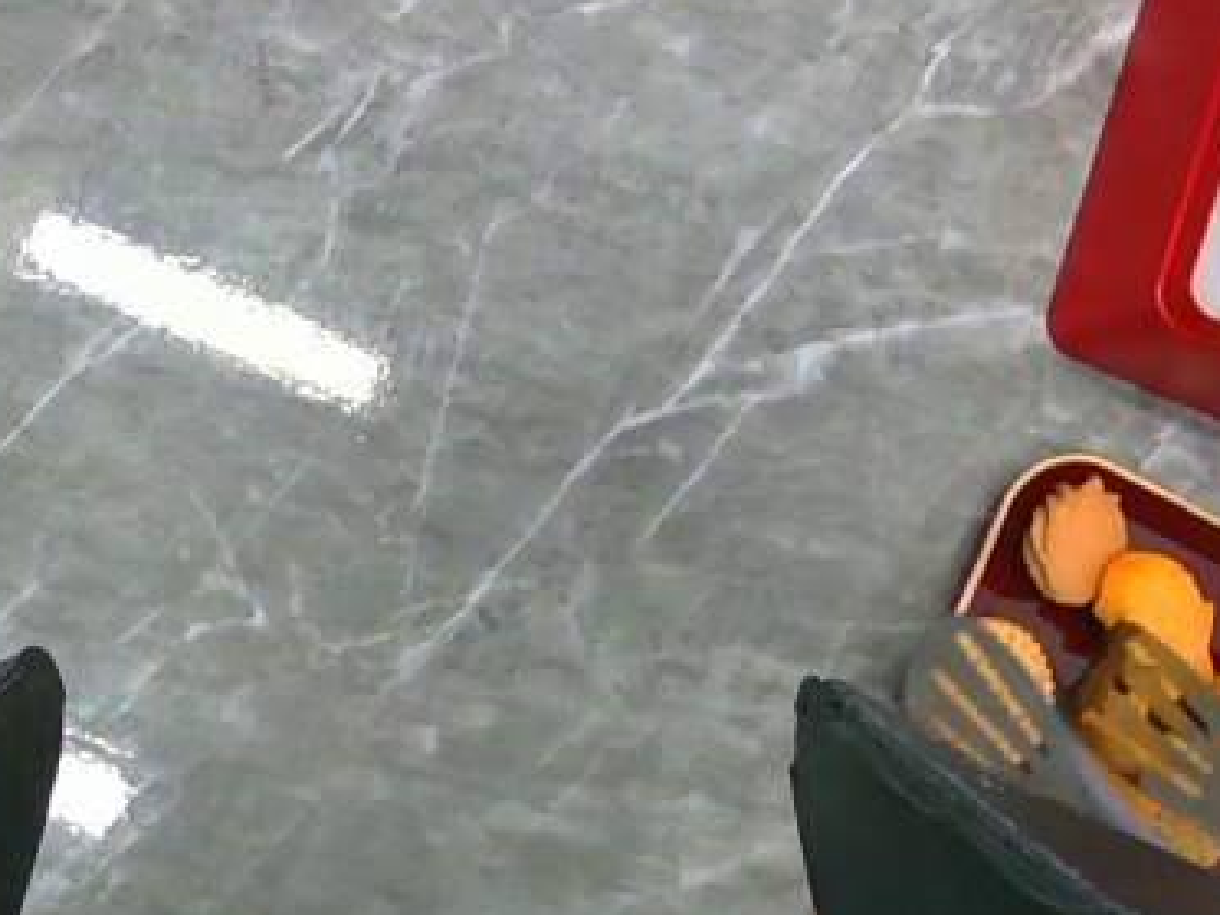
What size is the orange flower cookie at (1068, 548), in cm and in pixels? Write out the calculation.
Real size ≈ 4.0 cm
Edges: (1041, 593), (1105, 490)
Apparent size = √((1105 − 1041)² + (593 − 490)²) = 121 px
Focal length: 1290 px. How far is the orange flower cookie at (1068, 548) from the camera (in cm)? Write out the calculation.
Depth = focal length × real size / apparent size = 1290 × 4.0 / 121 = 42.6 cm
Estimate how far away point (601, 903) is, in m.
0.406
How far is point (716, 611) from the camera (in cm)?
41.3
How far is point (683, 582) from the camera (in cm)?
41.1
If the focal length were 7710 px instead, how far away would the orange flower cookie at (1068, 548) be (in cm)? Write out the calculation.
Depth = focal length × real size / apparent size = 7710 × 4.0 / 121 = 254.9 cm
